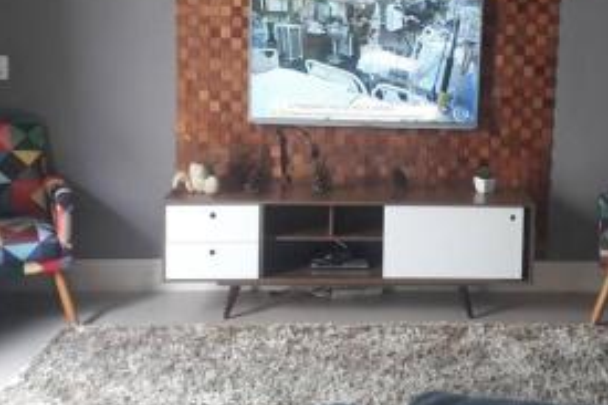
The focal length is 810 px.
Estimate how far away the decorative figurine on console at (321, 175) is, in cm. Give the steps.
Opposite edges: (319, 149), (322, 194)
Actual span ≈ 21.0 cm
Span in the image = sqrt((322 - 319)^2 + (194 - 149)^2) = 45 px
Distance from the camera = focal length * actual span / span in the image = 810 * 21.0 / 45 = 378.0 cm
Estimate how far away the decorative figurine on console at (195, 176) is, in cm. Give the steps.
Opposite edges: (172, 178), (219, 182)
Actual span ≈ 21.6 cm
Span in the image = sqrt((219 - 172)^2 + (182 - 178)^2) = 47 px
Distance from the camera = focal length * actual span / span in the image = 810 * 21.6 / 47 = 372.3 cm
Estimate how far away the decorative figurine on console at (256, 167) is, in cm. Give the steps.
Opposite edges: (261, 146), (257, 193)
Actual span ≈ 22.6 cm
Span in the image = sqrt((261 - 257)^2 + (193 - 146)^2) = 47 px
Distance from the camera = focal length * actual span / span in the image = 810 * 22.6 / 47 = 389.5 cm
